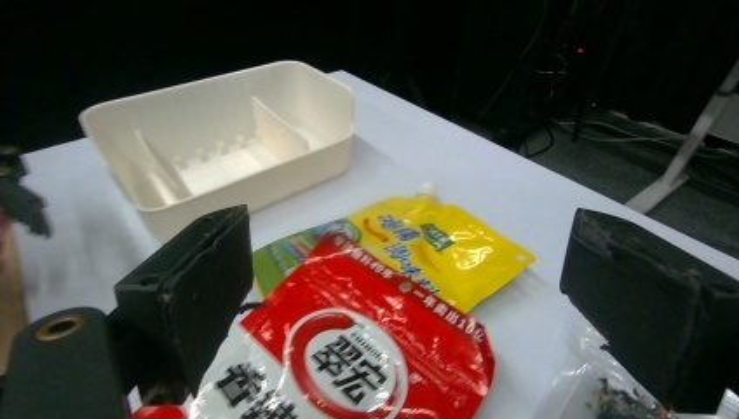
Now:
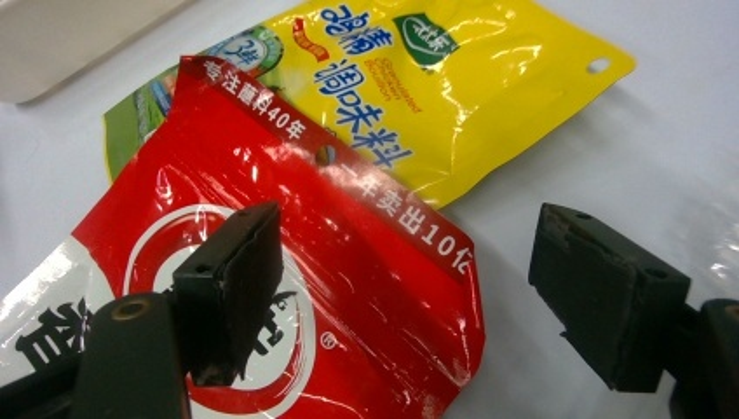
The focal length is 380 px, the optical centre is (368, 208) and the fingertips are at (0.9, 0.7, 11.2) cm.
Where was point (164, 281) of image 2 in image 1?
[312, 350]
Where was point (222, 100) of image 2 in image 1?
[342, 255]
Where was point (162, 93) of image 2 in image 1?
[292, 248]
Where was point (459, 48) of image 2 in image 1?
[454, 243]
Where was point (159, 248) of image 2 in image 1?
[308, 332]
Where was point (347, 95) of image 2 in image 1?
[404, 260]
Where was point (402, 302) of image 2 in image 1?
[451, 357]
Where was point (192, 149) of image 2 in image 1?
[324, 278]
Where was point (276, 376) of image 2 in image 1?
[385, 400]
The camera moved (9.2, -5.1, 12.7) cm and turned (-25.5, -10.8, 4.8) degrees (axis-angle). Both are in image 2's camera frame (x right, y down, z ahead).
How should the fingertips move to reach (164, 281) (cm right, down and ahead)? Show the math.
Match in image 1: (312, 350)
Lens distortion: small
Corrected for the turn = (312, 350) rotated by (25.5, 10.8, -4.8) degrees = (391, 175)
Parallax in x = 391 - 164 = 227 px
Pixels from centre = 391 - 368 = 23 px
Depth = (focal length * move right - pixels from centre * move ahead) / parallax = (380 * 9.2 - 23 * 12.7) / 227 = (3496 - 292.1) / 227 = 3203.9 / 227 = 14.1 cm
Right of the camera = (x - centre x) * depth / focal length = (164 - 368) * 14.1 / 380 = -7.6 cm
Down from the camera = (y - centre y) * depth / focal length = (281 - 208) * 14.1 / 380 = 2.7 cm
Offset = (right, down, depth) - fingertips = (-7.6, 2.7, 14.1) - (0.9, 0.7, 11.2) = (-8.5, 2.0, 2.9) cm
Between the fingers? no
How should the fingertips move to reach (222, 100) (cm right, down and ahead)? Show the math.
Match in image 1: (342, 255)
Lens distortion: small
Corrected for the turn = (342, 255) rotated by (25.5, 10.8, -4.8) degrees = (412, 80)
Parallax in x = 412 - 222 = 190 px
Pixels from centre = 412 - 368 = 44 px
Depth = (focal length * move right - pixels from centre * move ahead) / parallax = (380 * 9.2 - 44 * 12.7) / 190 = (3496 - 558.8) / 190 = 2937.2 / 190 = 15.5 cm
Right of the camera = (x - centre x) * depth / focal length = (222 - 368) * 15.5 / 380 = -6.0 cm
Down from the camera = (y - centre y) * depth / focal length = (100 - 208) * 15.5 / 380 = -4.4 cm
Offset = (right, down, depth) - fingertips = (-6.0, -4.4, 15.5) - (0.9, 0.7, 11.2) = (-6.9, -5.1, 4.3) cm
Between the fingers? no
